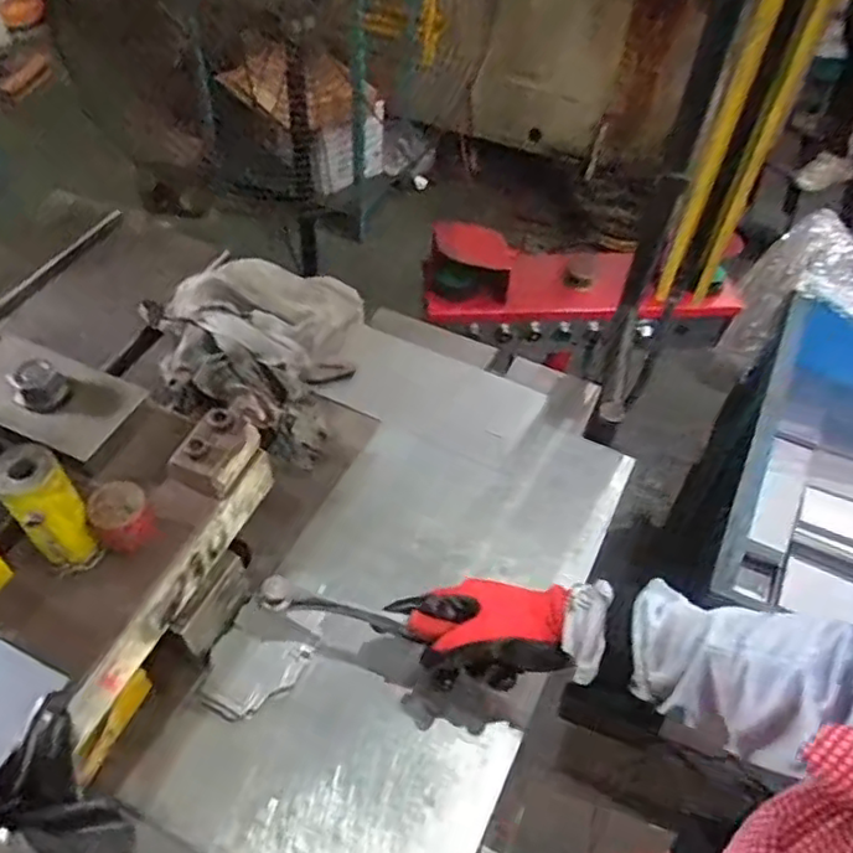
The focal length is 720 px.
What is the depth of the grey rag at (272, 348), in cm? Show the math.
Opposite edges: (166, 303), (349, 376)
True size ~ 21.6 cm
Size in pixels = sqrt((349 - 166)**2 + (376 - 303)**2) = 197 px
Depth = focal length * true size / size in pixels = 720 * 21.6 / 197 = 78.9 cm
